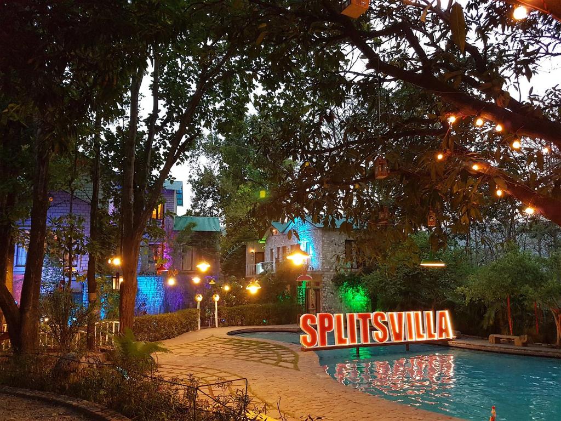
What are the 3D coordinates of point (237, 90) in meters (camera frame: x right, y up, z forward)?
(-1.25, 3.49, 12.63)

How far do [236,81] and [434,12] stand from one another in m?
7.41

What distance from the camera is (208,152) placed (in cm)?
4112

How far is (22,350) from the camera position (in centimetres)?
895

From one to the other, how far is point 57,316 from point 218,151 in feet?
104

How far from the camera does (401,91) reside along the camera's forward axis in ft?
32.4

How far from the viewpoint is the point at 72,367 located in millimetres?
7520

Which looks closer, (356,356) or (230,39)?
(230,39)

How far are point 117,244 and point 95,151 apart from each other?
349cm

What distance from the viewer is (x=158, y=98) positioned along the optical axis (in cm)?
1220

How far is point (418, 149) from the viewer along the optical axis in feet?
23.8

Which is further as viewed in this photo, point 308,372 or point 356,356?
point 356,356

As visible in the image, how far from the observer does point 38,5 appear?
5.23 metres

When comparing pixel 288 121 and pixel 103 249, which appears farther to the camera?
pixel 103 249

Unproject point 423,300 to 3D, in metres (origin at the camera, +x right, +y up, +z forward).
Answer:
(7.57, -4.76, 23.02)

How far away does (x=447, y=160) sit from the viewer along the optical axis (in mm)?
5562

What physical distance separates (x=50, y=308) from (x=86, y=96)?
6.29 metres

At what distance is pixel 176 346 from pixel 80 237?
19.2 feet

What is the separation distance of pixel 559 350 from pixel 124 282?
14605mm

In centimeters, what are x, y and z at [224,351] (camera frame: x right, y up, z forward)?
(-194, -485, 1502)

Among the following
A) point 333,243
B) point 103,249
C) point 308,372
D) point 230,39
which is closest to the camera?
point 230,39

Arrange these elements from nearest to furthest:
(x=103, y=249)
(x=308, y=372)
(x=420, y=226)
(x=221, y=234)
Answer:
1. (x=420, y=226)
2. (x=308, y=372)
3. (x=103, y=249)
4. (x=221, y=234)

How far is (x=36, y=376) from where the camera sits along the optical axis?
759 centimetres
